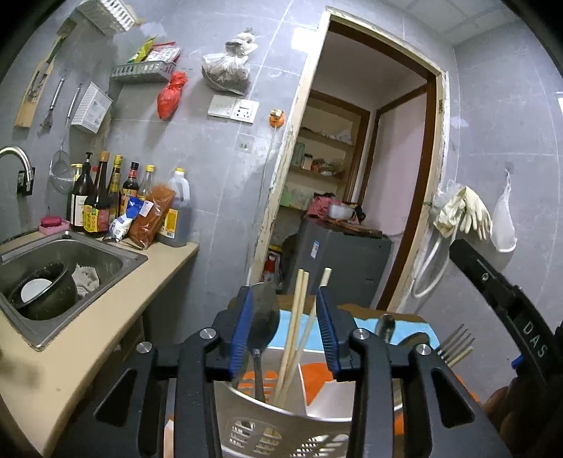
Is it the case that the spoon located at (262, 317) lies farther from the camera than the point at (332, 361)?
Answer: yep
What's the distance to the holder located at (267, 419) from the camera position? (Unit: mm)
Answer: 103 mm
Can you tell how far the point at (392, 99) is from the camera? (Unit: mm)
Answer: 1479 mm
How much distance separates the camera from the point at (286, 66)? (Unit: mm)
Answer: 638 mm
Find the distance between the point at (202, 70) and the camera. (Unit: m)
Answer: 0.545 m
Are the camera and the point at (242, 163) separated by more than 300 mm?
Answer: yep
